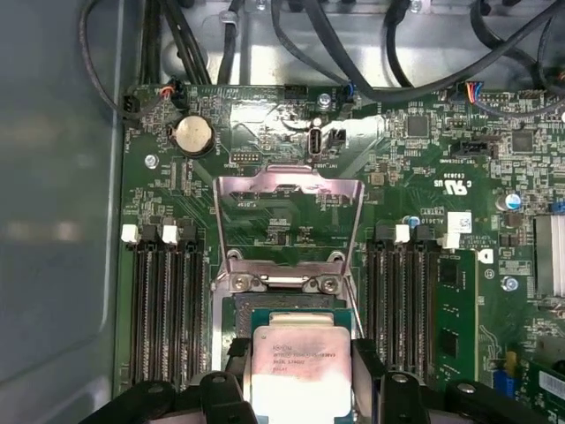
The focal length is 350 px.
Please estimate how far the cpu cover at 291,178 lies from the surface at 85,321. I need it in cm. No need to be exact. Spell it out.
Twelve centimetres.
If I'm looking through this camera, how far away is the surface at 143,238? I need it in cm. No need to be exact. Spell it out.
Seventeen centimetres.
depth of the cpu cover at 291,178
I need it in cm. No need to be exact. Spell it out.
Nineteen centimetres.
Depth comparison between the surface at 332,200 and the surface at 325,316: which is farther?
The surface at 332,200.
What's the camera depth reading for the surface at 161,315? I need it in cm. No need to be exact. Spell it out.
Eighteen centimetres.
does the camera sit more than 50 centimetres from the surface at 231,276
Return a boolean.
False
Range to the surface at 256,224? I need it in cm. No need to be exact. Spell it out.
Nineteen centimetres.
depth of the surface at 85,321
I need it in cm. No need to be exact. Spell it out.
Sixteen centimetres.
